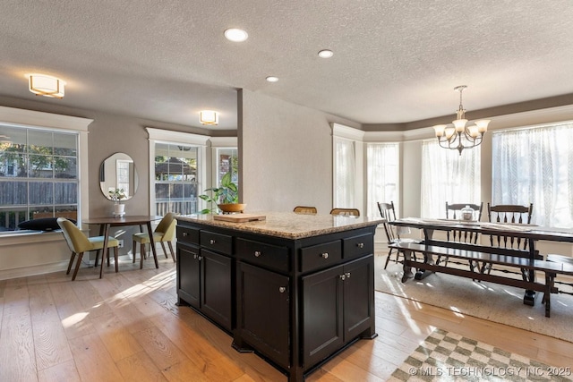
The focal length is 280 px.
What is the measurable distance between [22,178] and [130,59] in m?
2.86

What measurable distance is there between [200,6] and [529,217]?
4315 millimetres

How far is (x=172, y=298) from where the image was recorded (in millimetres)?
3146

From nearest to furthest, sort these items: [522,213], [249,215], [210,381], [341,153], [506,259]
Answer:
[210,381] → [249,215] → [506,259] → [522,213] → [341,153]

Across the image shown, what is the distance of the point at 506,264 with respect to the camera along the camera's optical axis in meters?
2.88

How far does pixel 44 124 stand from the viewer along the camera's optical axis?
4102 millimetres

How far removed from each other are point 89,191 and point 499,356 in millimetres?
5452

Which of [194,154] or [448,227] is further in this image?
[194,154]

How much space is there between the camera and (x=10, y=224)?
3.98 meters

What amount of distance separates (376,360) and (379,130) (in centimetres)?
452

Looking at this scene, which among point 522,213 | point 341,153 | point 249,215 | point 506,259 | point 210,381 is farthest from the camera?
point 341,153

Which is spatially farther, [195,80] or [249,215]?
[195,80]

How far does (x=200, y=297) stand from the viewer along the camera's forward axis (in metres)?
2.53

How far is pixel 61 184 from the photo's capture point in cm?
437

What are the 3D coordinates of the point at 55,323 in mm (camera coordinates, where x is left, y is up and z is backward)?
(2092, -1198, -2539)

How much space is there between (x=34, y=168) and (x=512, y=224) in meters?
6.60

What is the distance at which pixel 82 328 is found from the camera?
2.44 metres

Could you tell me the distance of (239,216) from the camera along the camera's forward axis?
2395 mm

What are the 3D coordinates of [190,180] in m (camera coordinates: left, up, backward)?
(1.98, 0.22, -5.78)

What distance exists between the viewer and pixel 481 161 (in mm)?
4574

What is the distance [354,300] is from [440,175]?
12.8 feet

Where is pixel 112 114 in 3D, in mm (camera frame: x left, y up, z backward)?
(2918, 1290, -4707)
